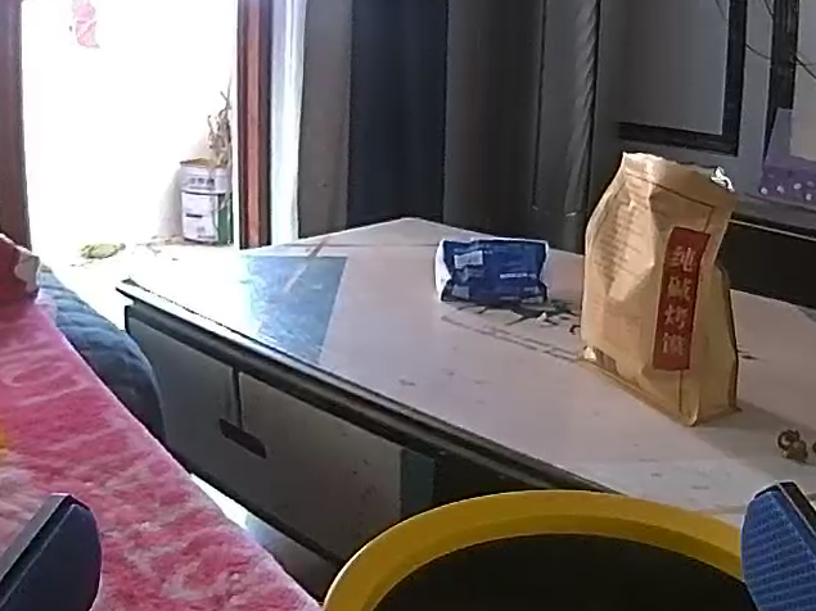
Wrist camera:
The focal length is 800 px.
Prompt: Which of the paper bag near [657, 299] and the blue packet near [472, 270] is at the front, depth-wise?
a: the paper bag
b: the blue packet
Response: a

Prompt: How far does the paper bag near [657, 299] extend at its longest?
a: 255 millimeters
b: 584 millimeters
c: 169 millimeters
d: 386 millimeters
Response: a

